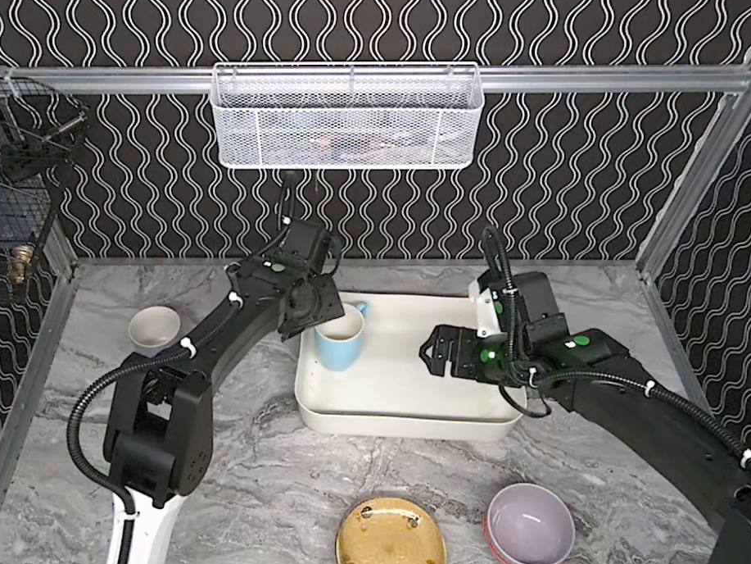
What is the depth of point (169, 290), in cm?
117.8
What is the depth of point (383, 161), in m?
0.93
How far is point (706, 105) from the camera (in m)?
1.00
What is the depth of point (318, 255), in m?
0.82
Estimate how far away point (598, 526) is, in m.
0.90
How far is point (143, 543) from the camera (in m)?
0.61
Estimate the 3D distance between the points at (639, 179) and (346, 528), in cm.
81.4
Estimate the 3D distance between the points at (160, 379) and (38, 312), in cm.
70.3
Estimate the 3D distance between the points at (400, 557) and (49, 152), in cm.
78.8
